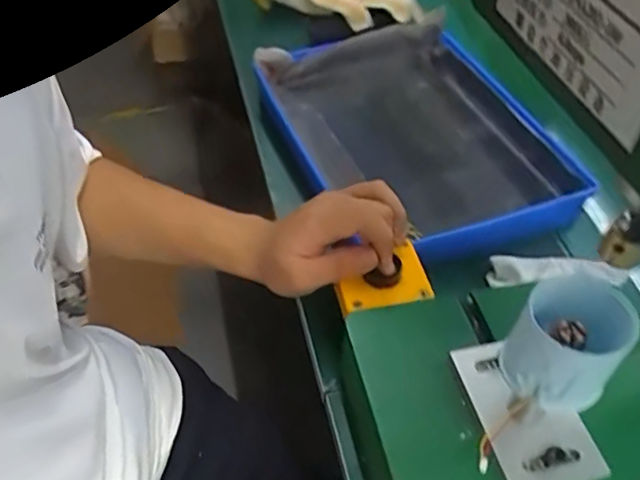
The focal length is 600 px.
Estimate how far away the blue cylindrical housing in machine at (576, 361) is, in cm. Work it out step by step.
Opposite edges: (608, 282), (539, 407)
Physical size ≈ 7.5 cm
Size in the image = √((608 − 539)² + (407 − 282)²) = 143 px
Depth = focal length × physical size / size in the image = 600 × 7.5 / 143 = 31.5 cm
